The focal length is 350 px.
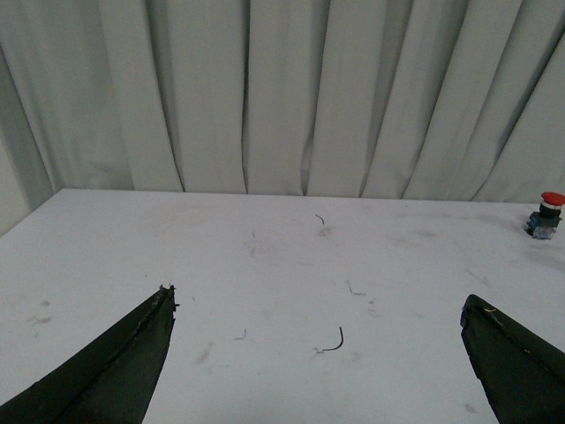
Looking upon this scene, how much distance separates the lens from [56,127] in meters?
0.62

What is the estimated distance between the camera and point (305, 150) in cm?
64.4

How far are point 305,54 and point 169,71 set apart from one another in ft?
0.71

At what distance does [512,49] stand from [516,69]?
0.03 m

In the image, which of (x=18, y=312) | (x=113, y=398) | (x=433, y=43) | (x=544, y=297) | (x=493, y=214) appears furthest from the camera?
(x=493, y=214)

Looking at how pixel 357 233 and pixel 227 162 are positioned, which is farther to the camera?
pixel 227 162

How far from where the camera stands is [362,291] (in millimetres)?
478

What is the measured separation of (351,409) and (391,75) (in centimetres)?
48.0

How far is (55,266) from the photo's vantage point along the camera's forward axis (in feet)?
1.65

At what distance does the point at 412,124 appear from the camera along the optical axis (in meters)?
0.61

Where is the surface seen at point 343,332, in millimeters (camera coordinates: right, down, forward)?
(72, 137, 417)

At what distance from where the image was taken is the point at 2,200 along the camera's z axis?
0.56 meters

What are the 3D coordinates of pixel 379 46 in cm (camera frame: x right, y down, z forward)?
(14.5, -25.6, 52.5)

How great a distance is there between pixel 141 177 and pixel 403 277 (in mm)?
503

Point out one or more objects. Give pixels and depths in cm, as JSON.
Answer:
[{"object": "red switch", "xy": [546, 215], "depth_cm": 58.5}]

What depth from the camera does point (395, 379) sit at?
366mm

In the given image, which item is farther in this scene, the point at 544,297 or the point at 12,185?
the point at 12,185

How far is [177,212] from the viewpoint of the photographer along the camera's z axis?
637mm
